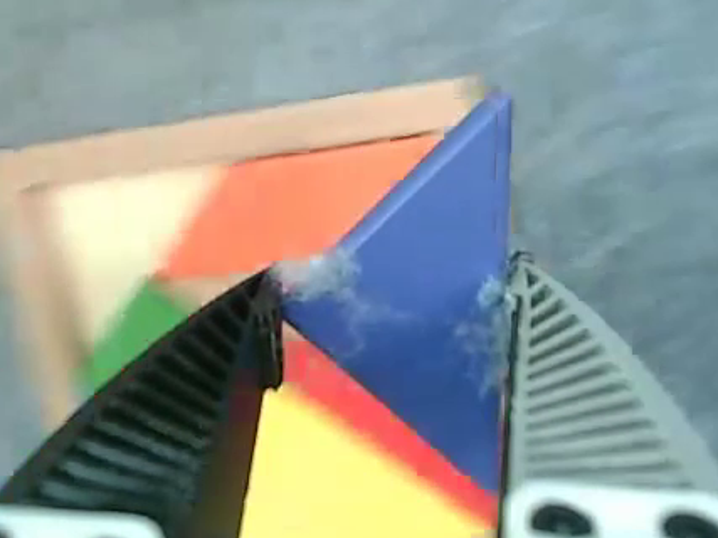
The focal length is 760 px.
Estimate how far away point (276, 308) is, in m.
0.12
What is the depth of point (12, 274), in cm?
19.1
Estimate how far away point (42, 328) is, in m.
0.19
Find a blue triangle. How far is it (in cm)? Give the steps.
Position in the image: (422, 256)
Edges: (286, 283), (499, 292)
Apparent size = sqrt((499 - 286)^2 + (292 - 283)^2) = 213 px
True size ≈ 3.5 cm
Depth = focal length * true size / apparent size = 760 * 3.5 / 213 = 12.5 cm
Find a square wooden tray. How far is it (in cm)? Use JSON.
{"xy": [217, 135], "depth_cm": 17.3}
